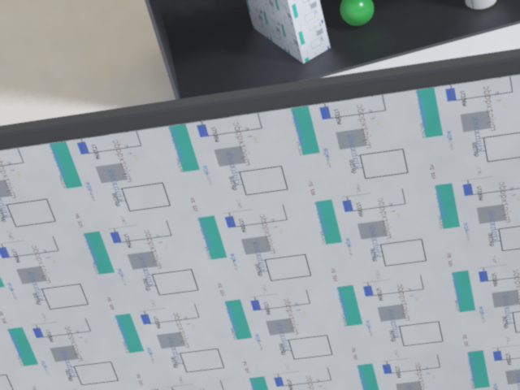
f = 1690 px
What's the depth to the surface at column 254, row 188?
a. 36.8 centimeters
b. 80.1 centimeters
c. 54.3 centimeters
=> b.
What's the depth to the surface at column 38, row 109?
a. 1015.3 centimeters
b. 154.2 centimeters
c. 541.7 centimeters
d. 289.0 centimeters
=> d.
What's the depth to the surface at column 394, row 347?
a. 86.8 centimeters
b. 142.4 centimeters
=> a.
